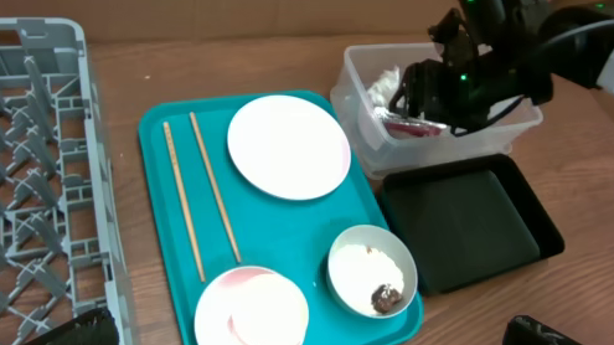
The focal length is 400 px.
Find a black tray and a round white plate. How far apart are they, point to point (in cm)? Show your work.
Black tray: at (468, 219), depth ≈ 64.1 cm
Round white plate: at (289, 149), depth ≈ 61.1 cm
Difference in the image plane ≈ 30.2 cm
Depth difference = 64.1 − 61.1 = 3.0 cm
Straight-line distance = √(difference in the image plane² + depth difference²) = √(30.2² + 3.0²) = 30.3 cm
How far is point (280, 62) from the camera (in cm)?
71.1
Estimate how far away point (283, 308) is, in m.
0.447
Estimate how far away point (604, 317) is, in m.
0.622
